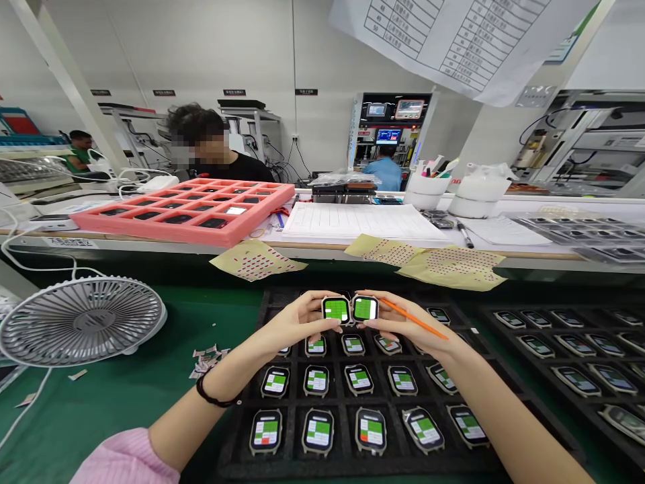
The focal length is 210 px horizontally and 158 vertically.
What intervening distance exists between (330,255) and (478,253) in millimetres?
251

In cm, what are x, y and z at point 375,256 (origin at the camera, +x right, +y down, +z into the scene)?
(9.3, 3.4, 38.3)

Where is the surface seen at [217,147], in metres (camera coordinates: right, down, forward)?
(-0.553, -0.653, 1.107)

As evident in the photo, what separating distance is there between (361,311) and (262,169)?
110.3cm

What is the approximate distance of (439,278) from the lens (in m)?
0.42

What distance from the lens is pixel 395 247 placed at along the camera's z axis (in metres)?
0.37

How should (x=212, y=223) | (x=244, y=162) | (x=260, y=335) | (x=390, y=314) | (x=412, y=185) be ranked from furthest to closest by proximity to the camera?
(x=244, y=162) > (x=412, y=185) > (x=212, y=223) > (x=390, y=314) > (x=260, y=335)

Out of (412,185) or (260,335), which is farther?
(412,185)

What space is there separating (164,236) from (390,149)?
8.252 ft

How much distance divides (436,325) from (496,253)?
0.22 m

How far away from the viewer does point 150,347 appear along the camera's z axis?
1.295ft

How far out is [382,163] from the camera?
2.30m

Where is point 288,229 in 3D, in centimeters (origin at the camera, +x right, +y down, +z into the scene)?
(-6.5, -3.1, 40.7)

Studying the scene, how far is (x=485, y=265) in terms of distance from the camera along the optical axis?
15.44 inches

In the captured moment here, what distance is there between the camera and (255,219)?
41.1 cm

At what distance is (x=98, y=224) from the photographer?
0.36 metres

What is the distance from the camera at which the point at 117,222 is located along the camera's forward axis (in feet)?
1.15

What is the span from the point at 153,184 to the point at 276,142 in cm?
276.1

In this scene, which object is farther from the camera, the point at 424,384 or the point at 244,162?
the point at 244,162

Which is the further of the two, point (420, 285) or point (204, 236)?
point (420, 285)

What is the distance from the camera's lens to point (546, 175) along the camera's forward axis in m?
1.25

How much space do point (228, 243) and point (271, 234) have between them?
7.9 cm

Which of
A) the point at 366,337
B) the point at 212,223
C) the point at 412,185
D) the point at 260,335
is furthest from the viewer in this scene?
the point at 412,185
